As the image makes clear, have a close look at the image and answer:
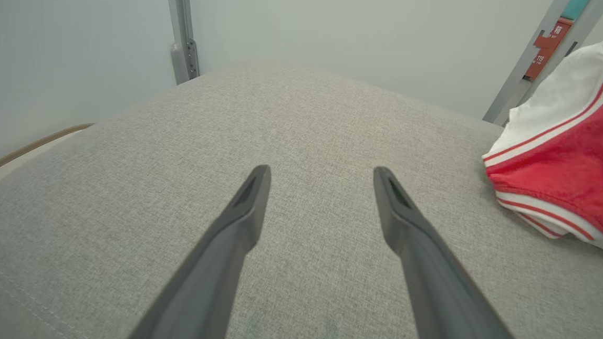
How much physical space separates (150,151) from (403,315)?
0.26 meters

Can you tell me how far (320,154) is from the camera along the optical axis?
0.27m

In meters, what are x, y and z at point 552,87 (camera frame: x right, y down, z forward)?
(0.249, -0.081, 0.230)

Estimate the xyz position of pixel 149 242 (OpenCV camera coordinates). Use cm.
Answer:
(-11.2, 5.4, 19.4)

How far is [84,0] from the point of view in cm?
51.4

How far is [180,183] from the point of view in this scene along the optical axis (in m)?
0.23

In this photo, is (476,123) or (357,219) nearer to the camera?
(357,219)

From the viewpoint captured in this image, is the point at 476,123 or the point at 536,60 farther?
the point at 536,60

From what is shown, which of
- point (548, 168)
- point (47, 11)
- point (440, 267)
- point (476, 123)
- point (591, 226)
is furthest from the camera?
point (47, 11)

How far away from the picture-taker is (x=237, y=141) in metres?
0.28

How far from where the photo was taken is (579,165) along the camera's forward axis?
20.2cm

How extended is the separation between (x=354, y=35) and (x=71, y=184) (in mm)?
686

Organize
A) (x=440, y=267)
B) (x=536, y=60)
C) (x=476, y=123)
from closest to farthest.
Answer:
1. (x=440, y=267)
2. (x=476, y=123)
3. (x=536, y=60)

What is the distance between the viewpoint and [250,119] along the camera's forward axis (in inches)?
12.09

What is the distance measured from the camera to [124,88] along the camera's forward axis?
0.68 m

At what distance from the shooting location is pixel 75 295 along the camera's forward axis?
6.75 inches

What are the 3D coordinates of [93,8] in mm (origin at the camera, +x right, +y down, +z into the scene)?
(-450, -350, 535)

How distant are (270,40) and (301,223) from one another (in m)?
0.73

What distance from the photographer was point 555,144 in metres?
0.21

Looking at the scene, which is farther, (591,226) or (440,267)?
(591,226)

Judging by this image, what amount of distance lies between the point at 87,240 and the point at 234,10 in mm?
790

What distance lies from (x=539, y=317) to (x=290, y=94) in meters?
0.35

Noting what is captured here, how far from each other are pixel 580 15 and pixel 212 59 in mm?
1008
